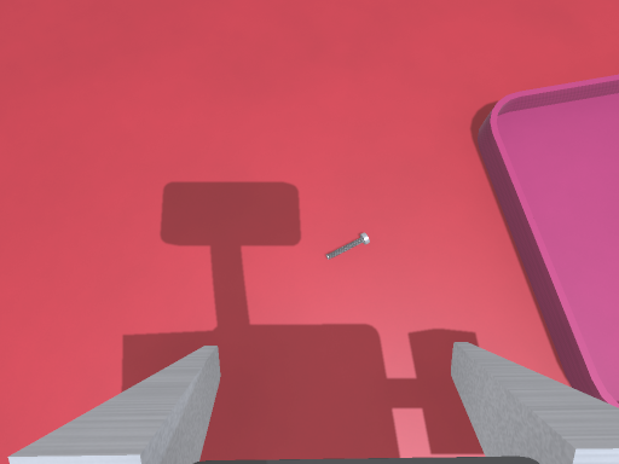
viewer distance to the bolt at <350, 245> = 0.18 m
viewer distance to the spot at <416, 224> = 0.19 m
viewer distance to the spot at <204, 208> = 0.19 m
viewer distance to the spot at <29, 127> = 0.21 m
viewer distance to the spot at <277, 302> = 0.18 m
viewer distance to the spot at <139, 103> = 0.22 m
